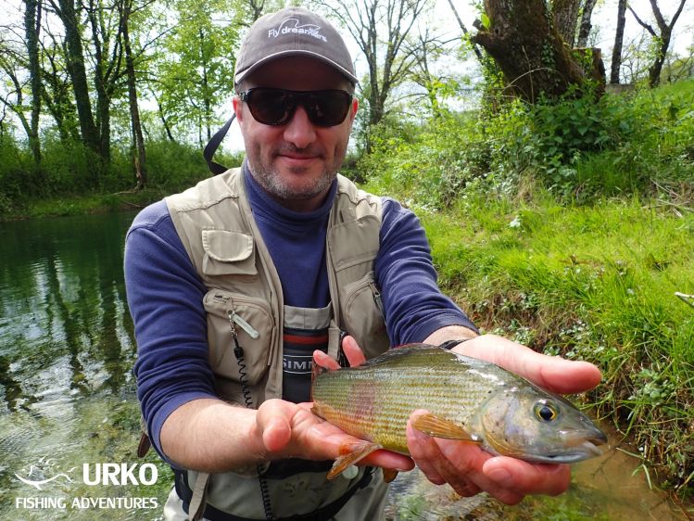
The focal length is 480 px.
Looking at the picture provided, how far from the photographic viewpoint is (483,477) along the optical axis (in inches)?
56.9

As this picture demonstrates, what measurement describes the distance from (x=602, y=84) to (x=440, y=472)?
6.98 m

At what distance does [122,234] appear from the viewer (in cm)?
1423

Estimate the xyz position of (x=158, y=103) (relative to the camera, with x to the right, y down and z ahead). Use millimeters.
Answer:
(-13124, -10959, 33469)

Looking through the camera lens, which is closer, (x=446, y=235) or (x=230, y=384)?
(x=230, y=384)

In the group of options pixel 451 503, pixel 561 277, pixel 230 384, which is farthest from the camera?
pixel 561 277

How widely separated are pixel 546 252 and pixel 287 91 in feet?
10.4

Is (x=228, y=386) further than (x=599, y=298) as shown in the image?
No

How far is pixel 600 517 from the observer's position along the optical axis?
2.63m

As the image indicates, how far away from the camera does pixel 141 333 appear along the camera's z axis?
202 cm

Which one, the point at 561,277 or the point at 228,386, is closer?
the point at 228,386

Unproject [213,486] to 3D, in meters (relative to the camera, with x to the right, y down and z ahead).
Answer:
(-0.59, 0.99, 2.11)

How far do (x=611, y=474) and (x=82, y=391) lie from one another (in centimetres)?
470

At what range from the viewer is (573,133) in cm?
612

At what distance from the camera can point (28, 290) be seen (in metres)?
8.41

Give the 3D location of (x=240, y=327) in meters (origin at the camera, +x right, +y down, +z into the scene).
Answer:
(-0.48, 0.30, 2.15)

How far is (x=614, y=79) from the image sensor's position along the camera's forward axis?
49.4ft

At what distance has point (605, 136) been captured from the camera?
5.90 m

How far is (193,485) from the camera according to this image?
210cm

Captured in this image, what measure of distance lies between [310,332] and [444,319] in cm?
64

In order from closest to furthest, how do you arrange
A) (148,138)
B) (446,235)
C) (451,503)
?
(451,503) → (446,235) → (148,138)

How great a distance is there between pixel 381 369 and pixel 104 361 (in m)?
4.81

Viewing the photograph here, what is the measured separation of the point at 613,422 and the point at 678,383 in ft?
1.88
